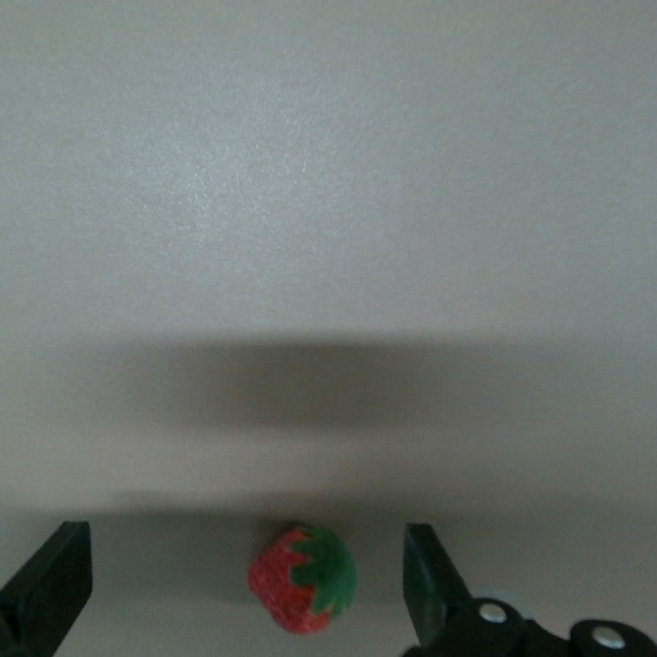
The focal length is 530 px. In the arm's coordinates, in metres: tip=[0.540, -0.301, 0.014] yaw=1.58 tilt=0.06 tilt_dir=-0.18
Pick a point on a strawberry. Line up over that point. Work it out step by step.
Strawberry: at (303, 578)
Where the gripper would land: (252, 506)
Error right in the picture ≈ 0.017 m
Error up in the picture ≈ -0.016 m
Picture right, in the arm's axes = (cos(yaw), sin(yaw)) = (cos(1.58), sin(1.58)) = (-0.009, 1.000)
Picture up, in the arm's axes = (-sin(yaw), cos(yaw)) = (-1.000, -0.009)
Move = error right × picture right + error up × picture up = 0.017 × (-0.009, 1.000) + (-0.016) × (-1.000, -0.009) = (0.016, 0.017) m
New position = tip + move = (0.540, -0.301) + (0.016, 0.017) = (0.556, -0.284) m
Distance to move = √(0.016² + 0.017²) = 0.023 m
Lined up before the move (within 0.02 m)? 0.023 ≥ 0.02, so no
